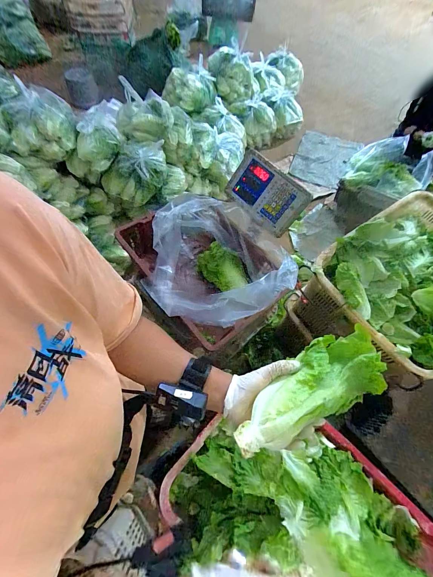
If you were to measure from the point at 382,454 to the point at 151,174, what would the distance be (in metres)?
1.694

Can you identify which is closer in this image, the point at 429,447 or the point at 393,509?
the point at 393,509

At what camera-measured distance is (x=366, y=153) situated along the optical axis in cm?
160.0

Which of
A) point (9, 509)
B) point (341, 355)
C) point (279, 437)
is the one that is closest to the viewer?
point (9, 509)

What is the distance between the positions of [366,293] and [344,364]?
1.815 feet

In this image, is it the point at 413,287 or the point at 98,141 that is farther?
the point at 98,141

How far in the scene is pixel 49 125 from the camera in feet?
3.605

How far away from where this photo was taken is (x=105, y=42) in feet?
6.593

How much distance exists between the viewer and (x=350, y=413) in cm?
116.0

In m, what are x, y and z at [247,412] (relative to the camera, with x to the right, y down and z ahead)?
(0.044, 0.175, 0.362)

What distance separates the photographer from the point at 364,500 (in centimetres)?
63.3

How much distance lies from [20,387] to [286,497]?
641mm

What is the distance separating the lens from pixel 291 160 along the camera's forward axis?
7.243ft

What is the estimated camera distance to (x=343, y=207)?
177.2 centimetres

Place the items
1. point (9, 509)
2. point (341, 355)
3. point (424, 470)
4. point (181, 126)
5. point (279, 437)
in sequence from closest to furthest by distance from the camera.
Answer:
point (9, 509) < point (279, 437) < point (341, 355) < point (424, 470) < point (181, 126)

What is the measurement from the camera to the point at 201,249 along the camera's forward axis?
94.4 cm

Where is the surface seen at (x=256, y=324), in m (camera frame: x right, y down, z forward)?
(0.194, 0.174, 1.250)

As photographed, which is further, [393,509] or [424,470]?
[424,470]

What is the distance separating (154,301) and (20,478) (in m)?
0.433

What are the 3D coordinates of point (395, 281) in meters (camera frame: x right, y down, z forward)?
(0.560, -0.021, 0.804)

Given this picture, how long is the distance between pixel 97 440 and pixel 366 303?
792 millimetres

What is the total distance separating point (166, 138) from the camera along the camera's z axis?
1442 millimetres

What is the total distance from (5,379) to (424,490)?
1.455 meters
